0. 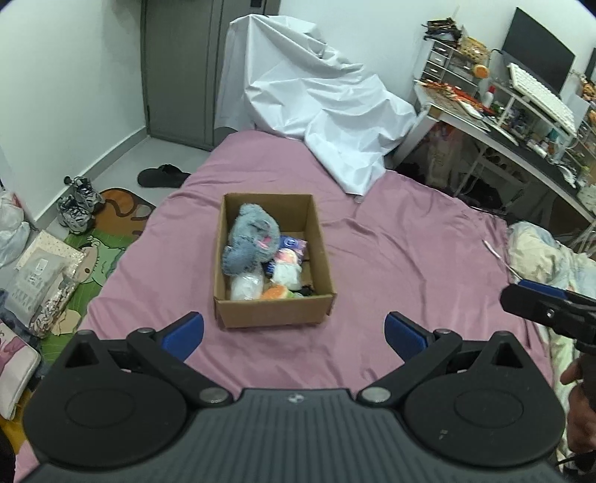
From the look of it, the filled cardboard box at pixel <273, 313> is 366 mm from the camera.
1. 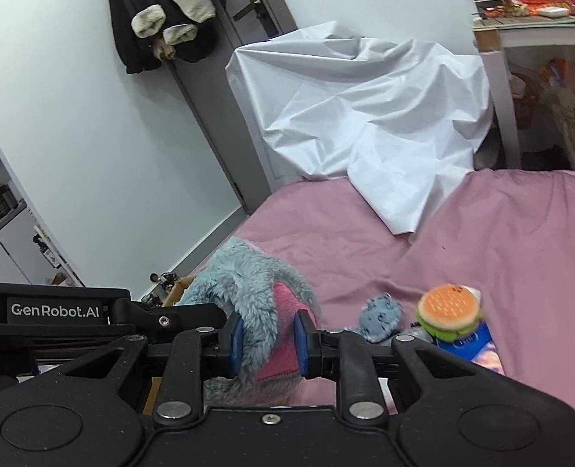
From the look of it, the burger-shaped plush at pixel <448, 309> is 255 mm from the camera.
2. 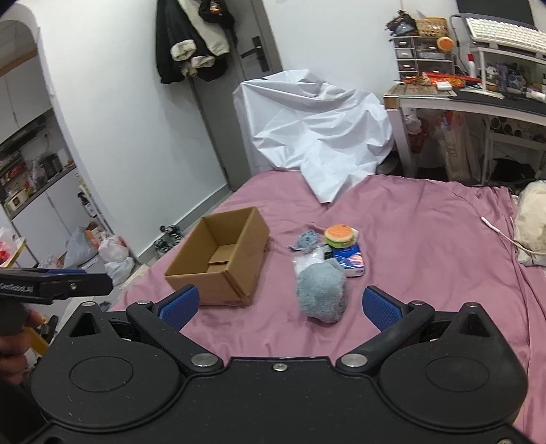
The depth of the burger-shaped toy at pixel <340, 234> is 472 mm.
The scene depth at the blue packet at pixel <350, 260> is 444 mm.
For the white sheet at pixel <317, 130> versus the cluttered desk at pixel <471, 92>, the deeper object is the white sheet.
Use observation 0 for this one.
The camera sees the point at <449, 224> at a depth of 644 mm.
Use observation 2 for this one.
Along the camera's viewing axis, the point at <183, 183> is 1714 mm out.
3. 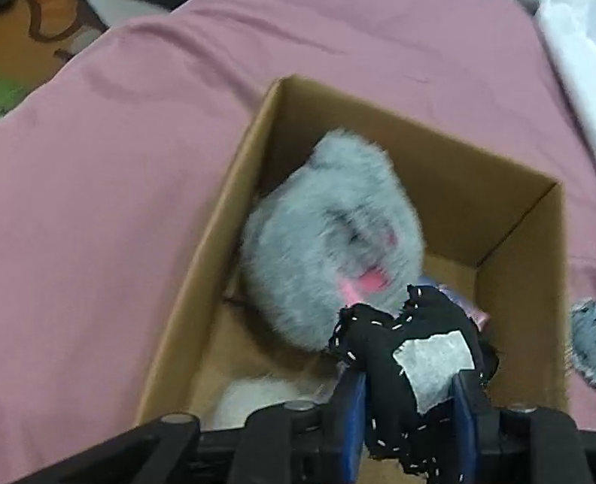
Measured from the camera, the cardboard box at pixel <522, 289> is 267 mm away.
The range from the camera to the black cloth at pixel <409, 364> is 142 mm.
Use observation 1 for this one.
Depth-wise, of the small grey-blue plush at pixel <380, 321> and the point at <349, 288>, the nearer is the small grey-blue plush at pixel <380, 321>.
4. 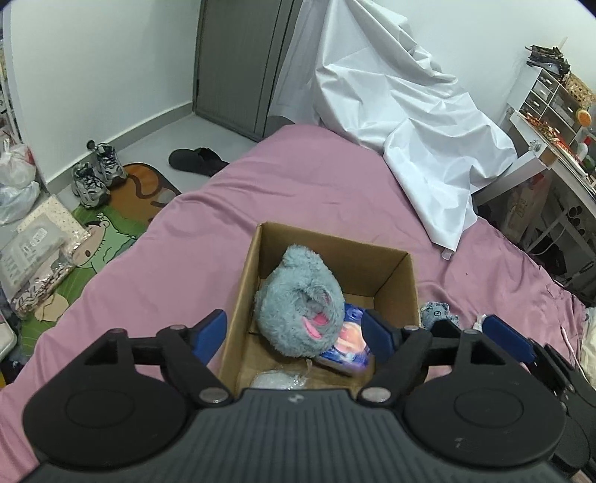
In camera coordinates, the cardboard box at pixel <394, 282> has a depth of 282 mm.
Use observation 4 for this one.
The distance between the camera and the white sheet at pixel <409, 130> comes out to 567 mm.
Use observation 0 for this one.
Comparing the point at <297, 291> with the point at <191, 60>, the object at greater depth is the point at <191, 60>.
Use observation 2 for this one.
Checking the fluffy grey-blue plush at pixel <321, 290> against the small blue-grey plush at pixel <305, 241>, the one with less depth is the fluffy grey-blue plush.
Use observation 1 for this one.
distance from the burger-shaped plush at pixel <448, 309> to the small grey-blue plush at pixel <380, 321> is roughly 86 mm
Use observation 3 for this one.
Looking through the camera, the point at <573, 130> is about 448 mm away.
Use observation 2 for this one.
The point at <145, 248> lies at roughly 1545 mm from the camera.
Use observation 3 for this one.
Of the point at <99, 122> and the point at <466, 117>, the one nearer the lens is the point at <99, 122>.
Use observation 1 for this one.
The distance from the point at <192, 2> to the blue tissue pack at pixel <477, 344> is 1344 mm.
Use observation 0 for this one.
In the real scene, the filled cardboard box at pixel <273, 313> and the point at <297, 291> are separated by 72 mm, point to point.
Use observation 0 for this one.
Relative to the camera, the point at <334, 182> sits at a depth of 664 mm.
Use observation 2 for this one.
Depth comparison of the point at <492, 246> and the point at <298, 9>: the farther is the point at <298, 9>.
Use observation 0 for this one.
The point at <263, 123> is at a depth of 751 mm.
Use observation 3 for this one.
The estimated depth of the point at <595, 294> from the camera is 357 mm.
